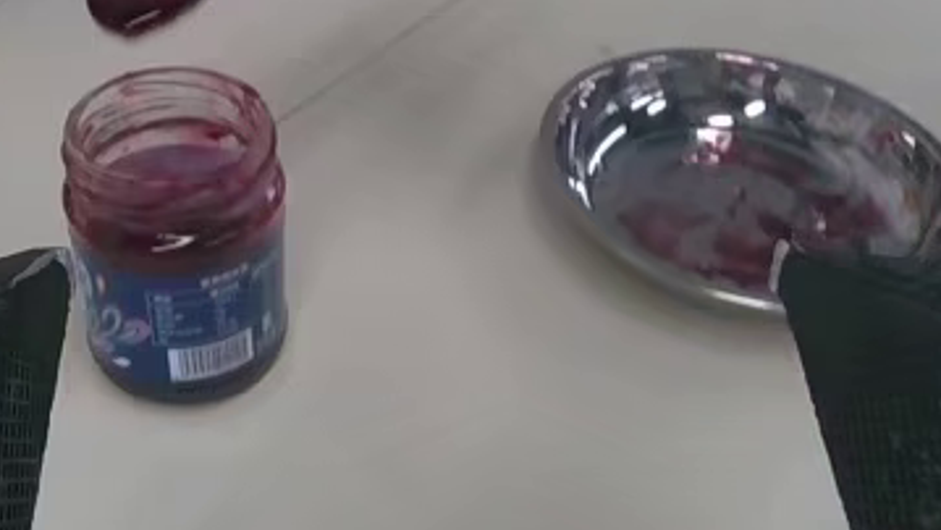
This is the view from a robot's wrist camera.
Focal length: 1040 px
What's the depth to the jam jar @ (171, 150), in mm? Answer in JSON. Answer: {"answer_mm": 263}
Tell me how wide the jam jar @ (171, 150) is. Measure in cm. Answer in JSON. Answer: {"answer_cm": 5.3}
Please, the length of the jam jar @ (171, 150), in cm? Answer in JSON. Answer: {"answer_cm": 9.2}
